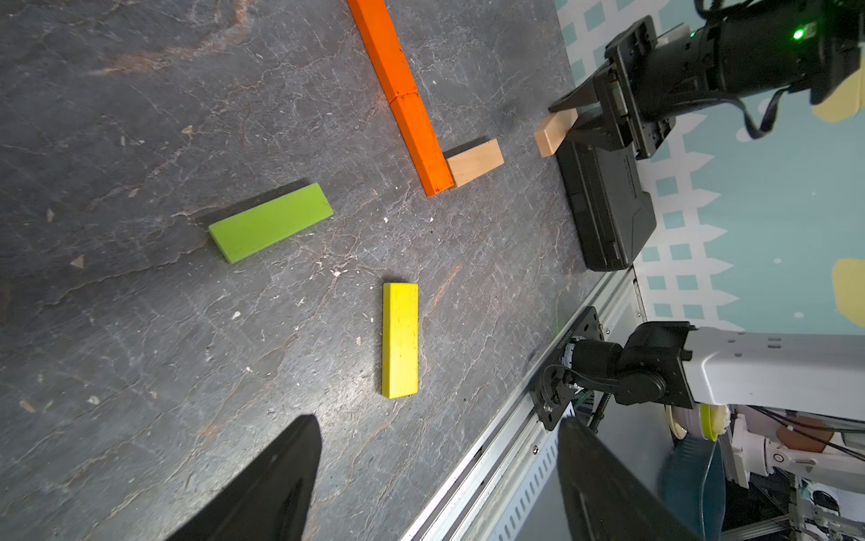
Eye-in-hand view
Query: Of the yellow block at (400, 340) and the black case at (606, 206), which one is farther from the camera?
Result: black case
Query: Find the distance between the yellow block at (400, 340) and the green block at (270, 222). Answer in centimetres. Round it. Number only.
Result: 13
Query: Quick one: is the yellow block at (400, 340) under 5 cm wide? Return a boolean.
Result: true
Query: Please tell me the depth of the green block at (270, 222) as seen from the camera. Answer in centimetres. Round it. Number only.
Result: 20
